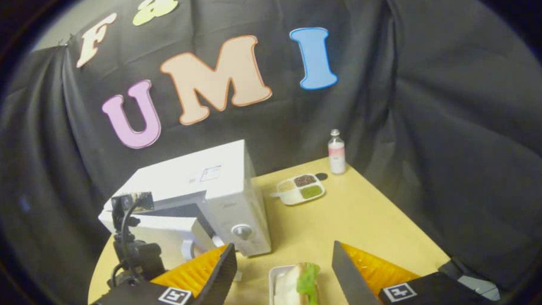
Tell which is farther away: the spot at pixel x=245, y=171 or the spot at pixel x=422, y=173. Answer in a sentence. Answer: Of the pair the spot at pixel x=245, y=171 and the spot at pixel x=422, y=173, the one farther out is the spot at pixel x=422, y=173.
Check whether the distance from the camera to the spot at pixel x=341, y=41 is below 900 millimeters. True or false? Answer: true
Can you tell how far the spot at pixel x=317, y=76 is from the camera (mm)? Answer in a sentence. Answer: From where the picture was taken, the spot at pixel x=317, y=76 is about 675 millimeters away.
